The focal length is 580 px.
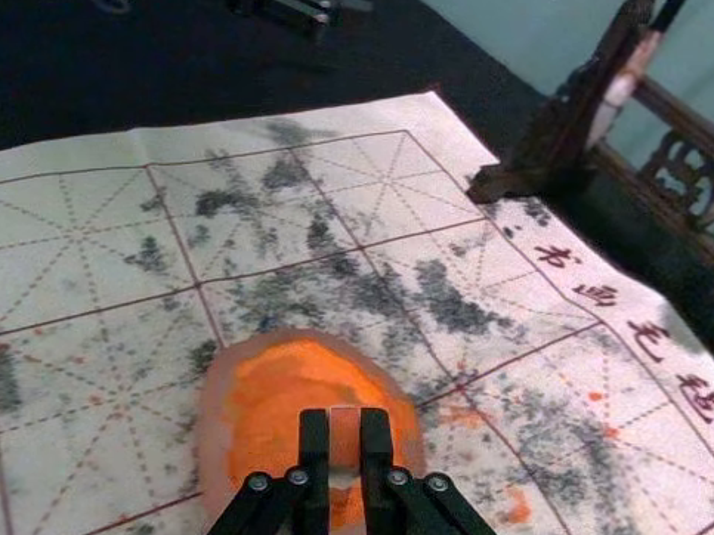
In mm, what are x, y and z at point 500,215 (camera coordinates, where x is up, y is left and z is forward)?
(35, -94, 390)

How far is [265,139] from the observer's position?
391 millimetres

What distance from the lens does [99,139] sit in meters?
0.349

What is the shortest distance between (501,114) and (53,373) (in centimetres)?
38.6

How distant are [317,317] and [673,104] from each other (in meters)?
0.220

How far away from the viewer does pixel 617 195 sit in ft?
1.413

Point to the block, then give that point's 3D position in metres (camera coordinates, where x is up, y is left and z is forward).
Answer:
[345, 441], at (-0.045, 0.003, 0.154)

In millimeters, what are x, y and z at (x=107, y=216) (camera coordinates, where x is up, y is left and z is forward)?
(28, 137, 309)

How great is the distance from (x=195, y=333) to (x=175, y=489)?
7.4cm

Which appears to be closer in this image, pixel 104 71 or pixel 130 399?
pixel 130 399

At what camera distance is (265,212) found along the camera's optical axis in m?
0.343

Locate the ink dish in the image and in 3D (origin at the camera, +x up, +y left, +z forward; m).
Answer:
[291, 389], at (-0.052, 0.028, 0.252)

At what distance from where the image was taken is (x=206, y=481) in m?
0.219

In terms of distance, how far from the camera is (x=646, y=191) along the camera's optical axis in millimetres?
338

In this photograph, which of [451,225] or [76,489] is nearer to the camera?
[76,489]

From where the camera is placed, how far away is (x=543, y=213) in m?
0.400

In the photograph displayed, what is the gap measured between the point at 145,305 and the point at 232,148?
0.140 m

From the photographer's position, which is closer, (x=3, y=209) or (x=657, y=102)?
(x=3, y=209)

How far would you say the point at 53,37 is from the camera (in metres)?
0.412
